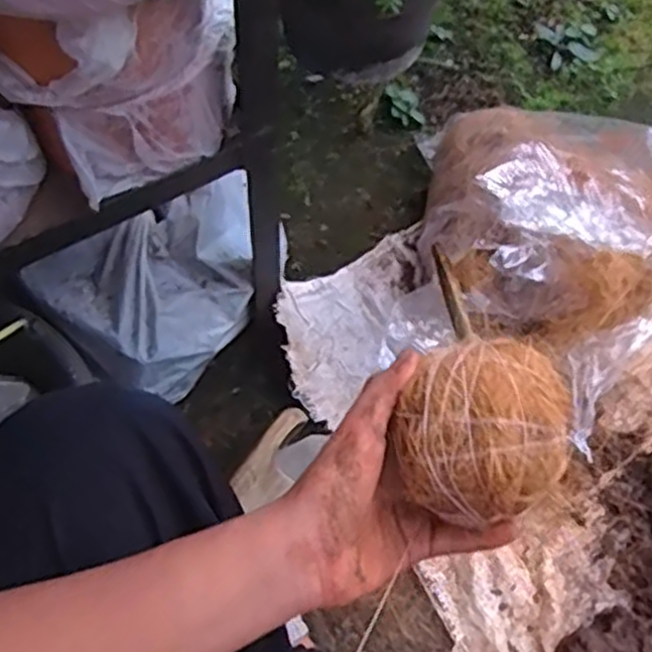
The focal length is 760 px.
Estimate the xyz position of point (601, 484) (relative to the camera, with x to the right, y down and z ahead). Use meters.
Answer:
(0.274, 0.156, 0.762)

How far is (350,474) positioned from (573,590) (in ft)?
1.441

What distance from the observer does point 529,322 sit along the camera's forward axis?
668 millimetres

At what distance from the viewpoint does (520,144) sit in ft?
2.476

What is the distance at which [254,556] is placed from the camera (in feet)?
1.244

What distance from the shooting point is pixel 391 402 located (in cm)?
40.2

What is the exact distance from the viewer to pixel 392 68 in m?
0.646

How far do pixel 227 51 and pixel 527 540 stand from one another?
53.2 cm

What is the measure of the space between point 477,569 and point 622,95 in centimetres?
65.0

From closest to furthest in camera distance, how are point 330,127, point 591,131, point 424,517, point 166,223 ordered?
point 424,517, point 166,223, point 591,131, point 330,127

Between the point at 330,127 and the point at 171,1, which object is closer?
the point at 171,1

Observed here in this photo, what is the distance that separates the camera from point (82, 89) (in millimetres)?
413

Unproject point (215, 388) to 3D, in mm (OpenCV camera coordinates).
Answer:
(-115, 63, 792)

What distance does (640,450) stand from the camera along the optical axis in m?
0.775

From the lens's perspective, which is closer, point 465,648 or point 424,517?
point 424,517

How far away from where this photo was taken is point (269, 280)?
74.0 cm

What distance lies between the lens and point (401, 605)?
0.715 meters

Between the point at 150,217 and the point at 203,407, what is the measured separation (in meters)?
0.212

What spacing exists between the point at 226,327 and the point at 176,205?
127 millimetres

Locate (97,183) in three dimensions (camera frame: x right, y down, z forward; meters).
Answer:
(-0.148, -0.093, 0.485)

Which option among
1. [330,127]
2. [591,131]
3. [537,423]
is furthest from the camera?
[330,127]

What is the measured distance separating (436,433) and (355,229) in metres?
0.534
